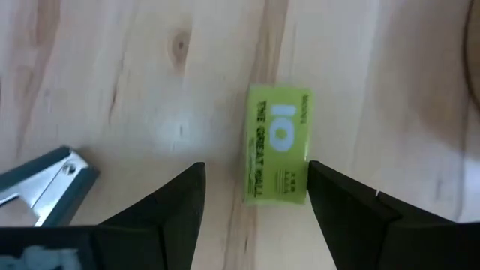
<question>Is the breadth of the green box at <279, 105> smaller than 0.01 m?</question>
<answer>No.</answer>
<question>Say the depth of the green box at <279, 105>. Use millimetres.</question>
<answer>I'd estimate 102 mm.</answer>
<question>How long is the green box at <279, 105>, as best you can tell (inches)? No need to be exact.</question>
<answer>Roughly 2 in.</answer>
